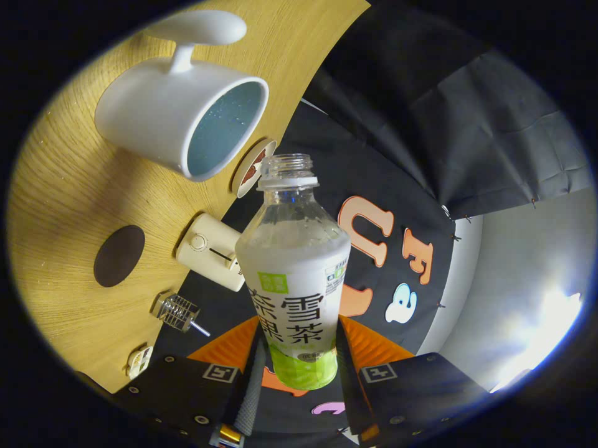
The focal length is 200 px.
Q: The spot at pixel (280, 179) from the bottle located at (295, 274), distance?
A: 1.9 inches.
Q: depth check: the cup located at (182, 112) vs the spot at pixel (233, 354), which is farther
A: The spot at pixel (233, 354).
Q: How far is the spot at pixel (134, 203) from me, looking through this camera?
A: 6.8 inches.
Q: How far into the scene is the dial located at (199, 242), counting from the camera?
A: 13.4 inches.
